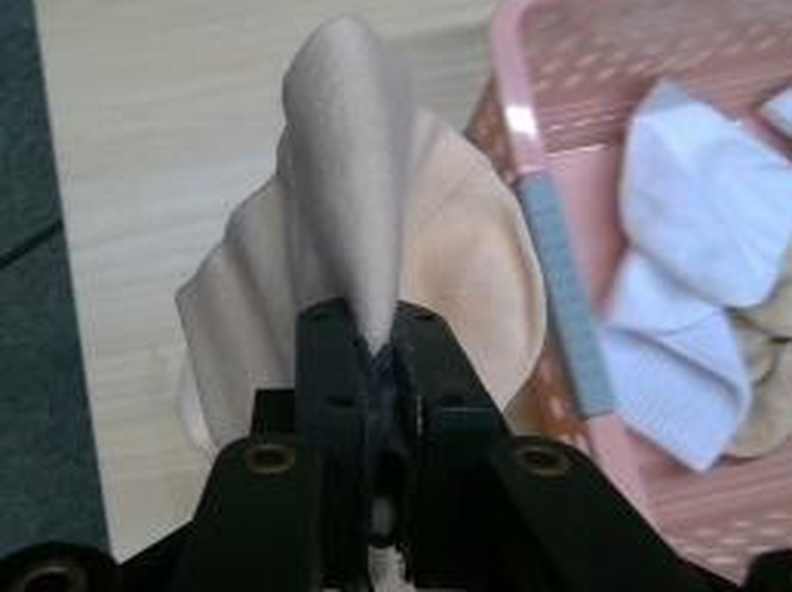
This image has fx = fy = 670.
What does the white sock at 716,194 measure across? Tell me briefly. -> About 0.074 metres across.
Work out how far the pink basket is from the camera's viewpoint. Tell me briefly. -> Somewhere near 0.270 metres.
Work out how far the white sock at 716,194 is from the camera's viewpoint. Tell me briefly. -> Roughly 0.278 metres from the viewpoint.
